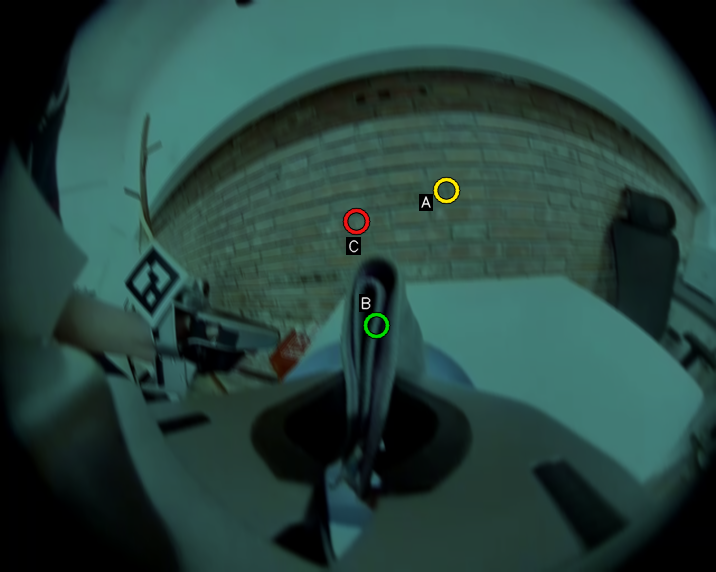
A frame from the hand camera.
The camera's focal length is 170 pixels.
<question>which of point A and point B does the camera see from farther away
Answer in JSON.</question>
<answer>{"result": "point A"}</answer>
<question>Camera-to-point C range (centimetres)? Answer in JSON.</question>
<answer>{"result_cm": 53.5}</answer>
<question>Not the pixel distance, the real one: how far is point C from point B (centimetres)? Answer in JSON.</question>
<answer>{"result_cm": 50.0}</answer>
